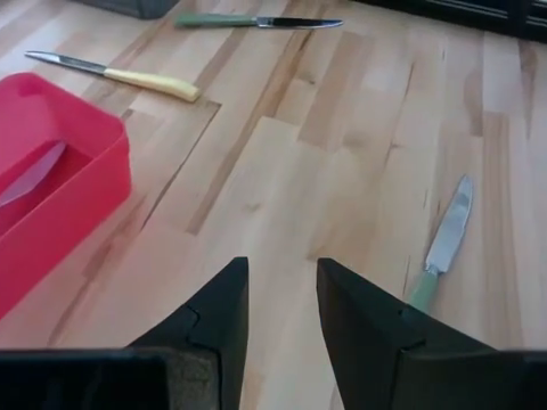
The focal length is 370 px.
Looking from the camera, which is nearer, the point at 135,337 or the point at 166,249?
the point at 135,337

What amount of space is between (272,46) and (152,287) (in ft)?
1.08

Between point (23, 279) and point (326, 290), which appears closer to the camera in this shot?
point (326, 290)

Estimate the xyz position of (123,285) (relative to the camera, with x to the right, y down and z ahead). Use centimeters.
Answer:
(-11.1, 5.9, 26.5)

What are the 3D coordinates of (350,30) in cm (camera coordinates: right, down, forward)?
(10.0, -22.9, 49.1)

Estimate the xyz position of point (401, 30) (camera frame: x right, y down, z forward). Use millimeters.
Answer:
(169, -232, 501)

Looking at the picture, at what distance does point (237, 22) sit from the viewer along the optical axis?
18.69 inches

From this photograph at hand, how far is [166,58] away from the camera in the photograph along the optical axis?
42.4cm

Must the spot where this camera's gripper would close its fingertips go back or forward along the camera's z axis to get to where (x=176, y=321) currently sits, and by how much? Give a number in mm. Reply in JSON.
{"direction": "back", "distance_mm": 44}

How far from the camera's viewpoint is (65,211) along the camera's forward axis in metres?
0.24

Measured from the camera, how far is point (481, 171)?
0.36m

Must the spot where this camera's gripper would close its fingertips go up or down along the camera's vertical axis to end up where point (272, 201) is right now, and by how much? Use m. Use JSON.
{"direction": "up", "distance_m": 0.023}

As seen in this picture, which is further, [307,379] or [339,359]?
[307,379]

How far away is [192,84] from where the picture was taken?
15.79 inches

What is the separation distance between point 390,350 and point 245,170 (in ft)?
0.93

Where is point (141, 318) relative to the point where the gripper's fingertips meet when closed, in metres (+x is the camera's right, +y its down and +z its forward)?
(-0.096, 0.059, 0.143)

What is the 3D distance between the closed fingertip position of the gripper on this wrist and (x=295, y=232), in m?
0.20

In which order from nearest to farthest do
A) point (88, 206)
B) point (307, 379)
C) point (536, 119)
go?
point (307, 379)
point (88, 206)
point (536, 119)

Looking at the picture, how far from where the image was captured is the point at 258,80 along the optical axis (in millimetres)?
414

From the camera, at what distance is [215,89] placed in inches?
15.72

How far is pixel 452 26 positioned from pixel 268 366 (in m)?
0.51

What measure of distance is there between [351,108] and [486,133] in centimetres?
14.0

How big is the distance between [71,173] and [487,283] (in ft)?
1.17

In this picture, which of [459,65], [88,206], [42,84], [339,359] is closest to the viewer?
[339,359]

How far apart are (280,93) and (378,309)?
360mm

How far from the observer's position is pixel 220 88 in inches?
15.79

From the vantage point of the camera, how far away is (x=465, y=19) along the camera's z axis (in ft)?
1.69
